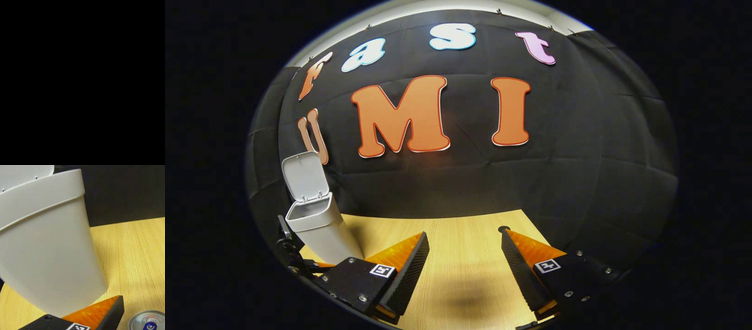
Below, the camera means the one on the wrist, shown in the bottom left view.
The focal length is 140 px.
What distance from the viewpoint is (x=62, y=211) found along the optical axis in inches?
7.82

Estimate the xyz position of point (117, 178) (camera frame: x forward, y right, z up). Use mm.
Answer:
(429, 104, 283)

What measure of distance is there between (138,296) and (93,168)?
18.72 inches

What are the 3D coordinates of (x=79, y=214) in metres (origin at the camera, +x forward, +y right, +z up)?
(0.216, -0.008, 0.058)

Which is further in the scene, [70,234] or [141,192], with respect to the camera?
[141,192]

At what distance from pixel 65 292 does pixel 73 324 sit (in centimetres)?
16.6

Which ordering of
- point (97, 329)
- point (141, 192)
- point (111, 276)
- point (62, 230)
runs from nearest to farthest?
point (97, 329) → point (62, 230) → point (111, 276) → point (141, 192)

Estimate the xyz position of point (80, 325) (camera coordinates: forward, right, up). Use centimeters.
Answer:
(9.4, -1.1, -6.8)

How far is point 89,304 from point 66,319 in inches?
8.19

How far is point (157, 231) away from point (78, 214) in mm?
359

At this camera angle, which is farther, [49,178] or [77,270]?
[77,270]

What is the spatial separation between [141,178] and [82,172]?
0.224m

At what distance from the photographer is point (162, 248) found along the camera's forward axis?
359 millimetres

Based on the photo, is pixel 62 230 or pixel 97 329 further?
pixel 62 230

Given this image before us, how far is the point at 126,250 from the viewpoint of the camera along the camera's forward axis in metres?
0.407

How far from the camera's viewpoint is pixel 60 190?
0.183m

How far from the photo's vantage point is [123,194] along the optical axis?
46.9 cm

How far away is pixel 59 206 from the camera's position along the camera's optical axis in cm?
19.3

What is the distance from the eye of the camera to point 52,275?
229 millimetres

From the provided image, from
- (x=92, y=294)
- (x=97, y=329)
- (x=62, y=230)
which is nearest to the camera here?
(x=97, y=329)

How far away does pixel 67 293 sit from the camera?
25.8 centimetres

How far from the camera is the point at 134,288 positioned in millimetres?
285
